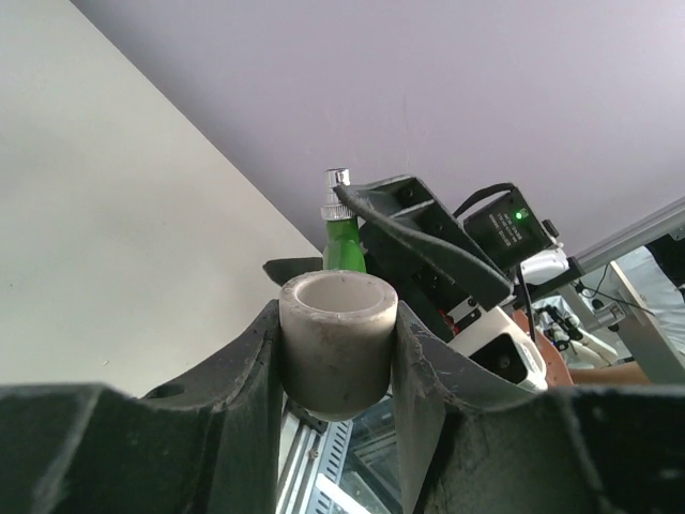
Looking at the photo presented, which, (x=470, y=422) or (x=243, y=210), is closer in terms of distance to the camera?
(x=470, y=422)

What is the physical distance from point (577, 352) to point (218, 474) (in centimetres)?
160.5

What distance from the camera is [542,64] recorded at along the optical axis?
656mm

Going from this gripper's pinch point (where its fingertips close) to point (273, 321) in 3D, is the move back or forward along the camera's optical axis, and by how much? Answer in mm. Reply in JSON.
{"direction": "back", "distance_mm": 28}

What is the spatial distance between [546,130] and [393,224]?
1.973 feet

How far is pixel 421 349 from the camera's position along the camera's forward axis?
0.097 meters

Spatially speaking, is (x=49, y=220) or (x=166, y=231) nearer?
(x=49, y=220)

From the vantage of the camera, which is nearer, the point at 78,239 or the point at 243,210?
the point at 78,239

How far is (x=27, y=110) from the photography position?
1.703 ft

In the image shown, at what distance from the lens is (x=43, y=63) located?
1.903 ft

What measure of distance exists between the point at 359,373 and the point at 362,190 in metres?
0.141

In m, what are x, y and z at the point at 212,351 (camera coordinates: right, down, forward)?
(-0.169, 0.119, 0.527)

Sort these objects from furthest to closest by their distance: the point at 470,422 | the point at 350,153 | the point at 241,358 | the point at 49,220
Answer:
the point at 350,153, the point at 49,220, the point at 241,358, the point at 470,422

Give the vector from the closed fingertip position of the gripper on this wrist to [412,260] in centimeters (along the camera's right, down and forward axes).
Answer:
(4.8, -1.7, 13.6)

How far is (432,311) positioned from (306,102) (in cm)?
59.7

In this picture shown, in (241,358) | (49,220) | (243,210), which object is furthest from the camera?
(243,210)

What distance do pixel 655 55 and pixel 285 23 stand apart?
585 millimetres

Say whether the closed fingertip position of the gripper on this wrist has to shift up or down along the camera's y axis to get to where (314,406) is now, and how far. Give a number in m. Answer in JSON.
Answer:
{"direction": "down", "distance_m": 0.025}

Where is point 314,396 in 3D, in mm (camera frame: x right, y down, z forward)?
(-9, 41, 122)

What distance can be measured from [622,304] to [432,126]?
59.6cm

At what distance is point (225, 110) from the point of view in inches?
31.61

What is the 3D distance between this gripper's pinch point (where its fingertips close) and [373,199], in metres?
0.105

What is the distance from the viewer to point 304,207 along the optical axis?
875mm

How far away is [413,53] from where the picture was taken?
688mm

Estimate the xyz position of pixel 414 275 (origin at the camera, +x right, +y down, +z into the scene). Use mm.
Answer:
(48, 12, 291)

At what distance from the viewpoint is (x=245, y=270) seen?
0.652 m

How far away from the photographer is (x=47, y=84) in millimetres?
566
